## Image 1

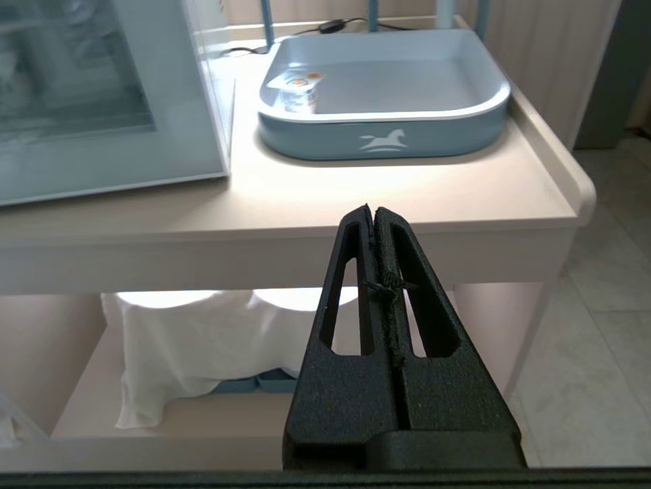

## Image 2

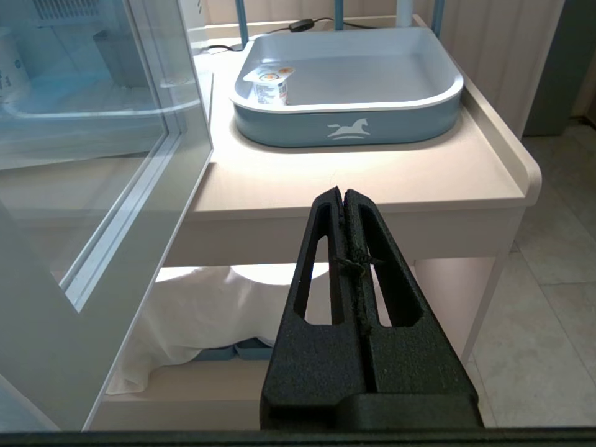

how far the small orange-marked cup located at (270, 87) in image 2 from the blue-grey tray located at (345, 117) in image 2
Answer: 13.0 cm
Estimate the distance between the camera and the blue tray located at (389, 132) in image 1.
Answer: 53.4 cm
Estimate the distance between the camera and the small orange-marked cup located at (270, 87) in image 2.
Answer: 59.0 cm
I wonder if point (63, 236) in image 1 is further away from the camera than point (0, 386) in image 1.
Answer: no
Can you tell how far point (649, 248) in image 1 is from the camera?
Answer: 161.7 cm
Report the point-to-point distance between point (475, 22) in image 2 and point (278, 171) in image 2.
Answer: 76.2 cm
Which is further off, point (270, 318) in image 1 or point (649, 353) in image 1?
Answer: point (649, 353) in image 1
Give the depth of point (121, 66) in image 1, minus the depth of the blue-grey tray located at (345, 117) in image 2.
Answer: -9.6 cm
